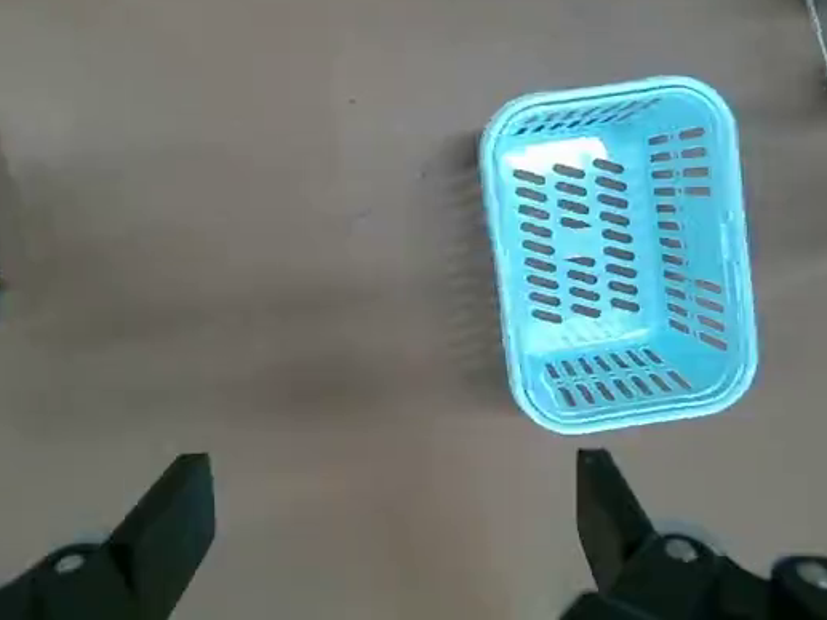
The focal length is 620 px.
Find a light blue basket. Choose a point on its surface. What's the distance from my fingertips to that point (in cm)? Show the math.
Where the fingertips would meet: at (400, 456), depth ≈ 15.6 cm
Light blue basket: at (615, 203), depth ≈ 63.4 cm
Ahead = object depth - fingertip depth = 63.4 - 15.6 = 47.8 cm
Right of the fingertips ≈ 19.4 cm
Down from the fingertips ≈ -9.1 cm
Distance = √(ahead² + right² + down²) = √(47.8² + 19.4² + (-9.1)²) = 52.4 cm
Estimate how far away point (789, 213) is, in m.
0.644
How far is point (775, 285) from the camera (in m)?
0.650
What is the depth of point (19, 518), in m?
0.651
